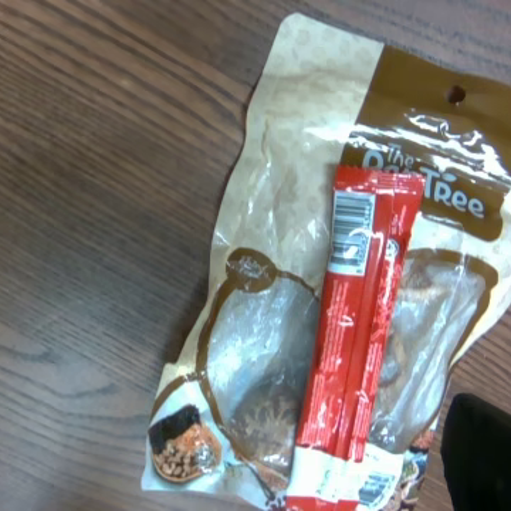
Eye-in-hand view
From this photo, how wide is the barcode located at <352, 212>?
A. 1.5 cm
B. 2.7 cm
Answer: A
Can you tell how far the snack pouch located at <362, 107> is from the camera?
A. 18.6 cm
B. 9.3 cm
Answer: A
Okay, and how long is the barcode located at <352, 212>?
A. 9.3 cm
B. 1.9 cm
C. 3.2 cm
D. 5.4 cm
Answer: C
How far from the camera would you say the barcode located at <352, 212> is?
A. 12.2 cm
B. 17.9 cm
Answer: B
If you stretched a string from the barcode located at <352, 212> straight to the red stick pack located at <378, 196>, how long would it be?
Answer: 1.1 cm
